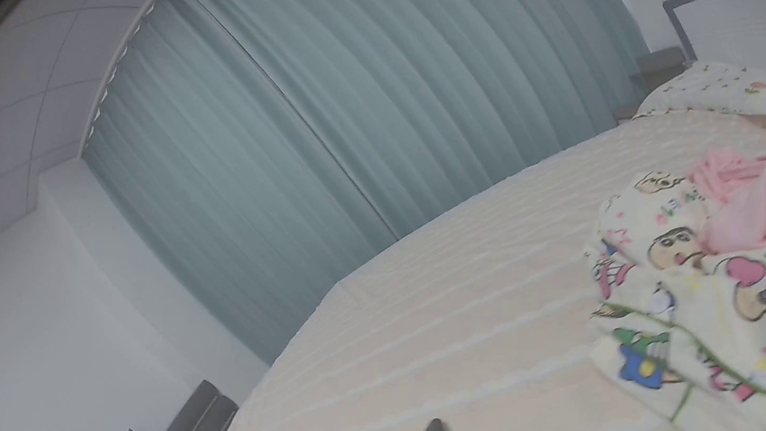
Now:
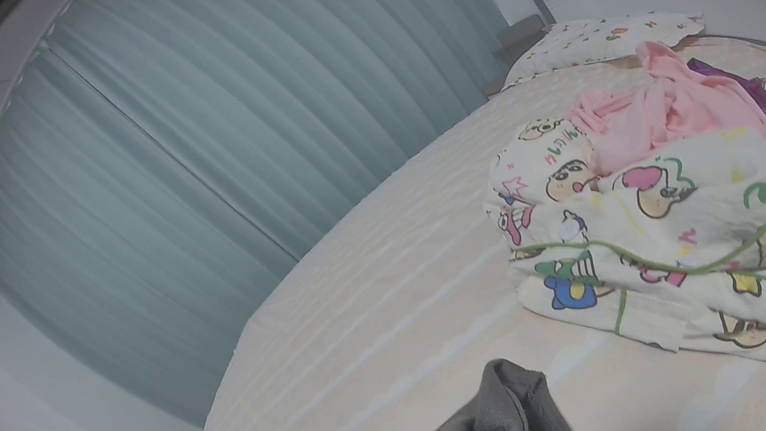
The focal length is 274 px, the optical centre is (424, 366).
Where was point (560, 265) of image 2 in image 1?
[638, 337]
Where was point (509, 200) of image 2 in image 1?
[610, 249]
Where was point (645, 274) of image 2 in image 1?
[716, 377]
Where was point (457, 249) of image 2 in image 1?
[548, 280]
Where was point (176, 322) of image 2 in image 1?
[271, 267]
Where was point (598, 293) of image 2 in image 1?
[665, 379]
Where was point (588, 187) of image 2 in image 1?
[691, 262]
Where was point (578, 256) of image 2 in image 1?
[658, 335]
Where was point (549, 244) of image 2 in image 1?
[635, 310]
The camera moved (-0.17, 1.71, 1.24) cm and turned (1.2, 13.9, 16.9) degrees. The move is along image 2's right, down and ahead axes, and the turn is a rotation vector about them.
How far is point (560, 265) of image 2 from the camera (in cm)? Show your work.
In image 1: (638, 337)
Lens distortion: too large to triangulate
Depth ≈ 15.5 cm
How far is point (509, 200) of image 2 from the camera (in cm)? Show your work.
In image 1: (610, 249)
Lens distortion: too large to triangulate
Depth ≈ 21.9 cm
